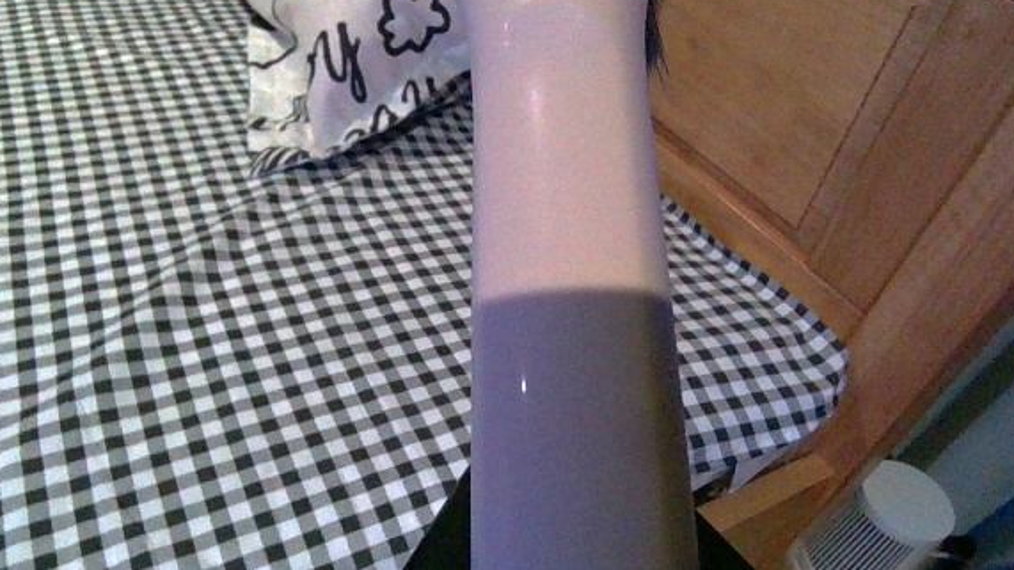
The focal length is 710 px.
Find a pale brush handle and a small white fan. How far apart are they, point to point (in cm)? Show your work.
Pale brush handle: at (562, 247), depth: about 7.9 cm
Small white fan: at (872, 538), depth: about 79.0 cm
Offset across the image: about 48.4 cm
Depth offset = 79.0 - 7.9 = 71.1 cm
Distance = sqrt(offset across the image^2 + depth offset^2) = sqrt(48.4^2 + 71.1^2) = 86.0 cm
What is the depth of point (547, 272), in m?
0.08
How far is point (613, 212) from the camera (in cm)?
8.1
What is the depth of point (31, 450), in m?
0.39
